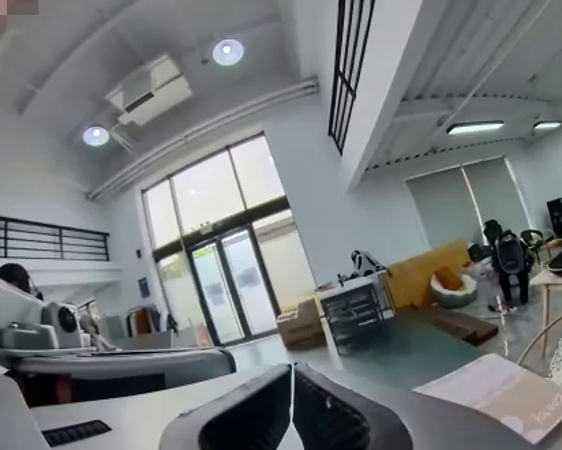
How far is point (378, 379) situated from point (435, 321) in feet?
4.46

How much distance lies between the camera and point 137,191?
4.60 m

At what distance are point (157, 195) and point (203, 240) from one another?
1805mm

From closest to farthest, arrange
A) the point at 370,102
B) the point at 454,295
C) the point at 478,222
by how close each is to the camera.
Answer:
1. the point at 370,102
2. the point at 454,295
3. the point at 478,222

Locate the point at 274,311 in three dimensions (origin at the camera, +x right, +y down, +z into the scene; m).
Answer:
(-0.132, 1.719, 3.851)

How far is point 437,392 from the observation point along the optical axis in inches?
14.62

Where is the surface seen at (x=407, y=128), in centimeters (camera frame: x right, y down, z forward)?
(174.8, -143.0, 259.7)

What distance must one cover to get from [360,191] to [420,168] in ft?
4.69

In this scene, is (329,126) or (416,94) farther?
(329,126)

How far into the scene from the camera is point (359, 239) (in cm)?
362.1

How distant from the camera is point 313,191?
12.819 feet

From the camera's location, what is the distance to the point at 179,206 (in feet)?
14.92

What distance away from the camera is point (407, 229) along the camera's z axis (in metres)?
3.55

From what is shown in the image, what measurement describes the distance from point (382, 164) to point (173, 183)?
4.57 m

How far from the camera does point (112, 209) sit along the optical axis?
4.62 metres

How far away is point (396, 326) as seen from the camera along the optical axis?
7.451ft

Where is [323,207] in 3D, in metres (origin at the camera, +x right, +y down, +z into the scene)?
(0.795, -0.328, 3.818)

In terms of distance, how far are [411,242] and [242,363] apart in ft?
12.08

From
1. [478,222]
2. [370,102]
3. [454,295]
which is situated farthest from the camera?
[478,222]

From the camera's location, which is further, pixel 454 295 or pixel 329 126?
pixel 329 126

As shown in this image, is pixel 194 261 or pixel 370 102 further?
pixel 194 261

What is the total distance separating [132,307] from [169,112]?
4591 millimetres

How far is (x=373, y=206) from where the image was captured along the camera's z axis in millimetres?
3709
